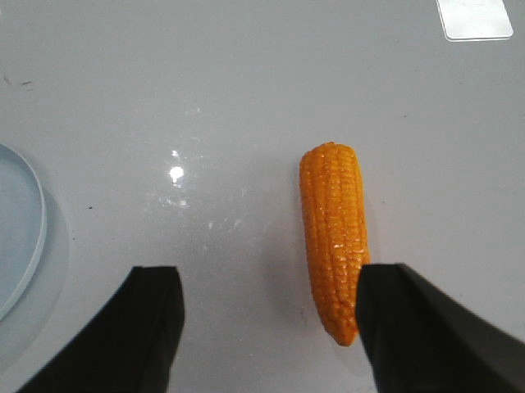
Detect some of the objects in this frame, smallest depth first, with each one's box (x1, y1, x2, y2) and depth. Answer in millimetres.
orange toy corn: [299, 142, 370, 346]; 269 mm
light blue plate: [0, 144, 47, 320]; 320 mm
white plastic object: [437, 0, 514, 41]; 394 mm

